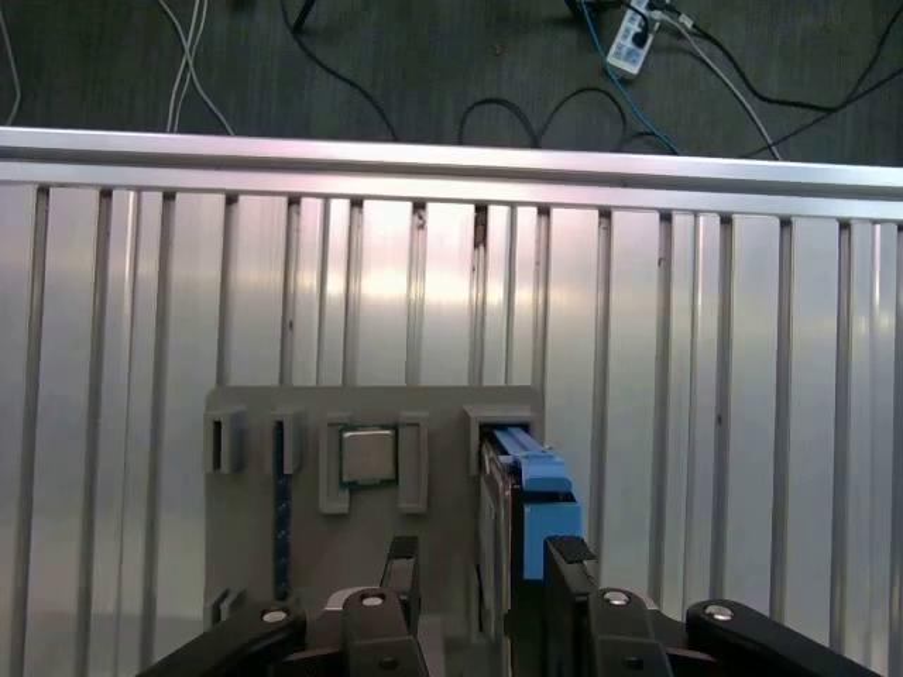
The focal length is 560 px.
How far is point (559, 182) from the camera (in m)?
0.367
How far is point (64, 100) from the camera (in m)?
1.207
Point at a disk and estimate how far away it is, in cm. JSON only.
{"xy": [535, 487], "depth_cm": 19.2}
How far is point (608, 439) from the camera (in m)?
0.357
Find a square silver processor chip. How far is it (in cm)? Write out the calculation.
Pixel: (367, 456)
Edge pixels: (368, 428), (368, 484)
Apparent size = 484 − 428 = 56 px
Physical size ≈ 3.4 cm
Depth = focal length × physical size ÷ apparent size = 560 × 3.4 ÷ 56 = 34.0 cm
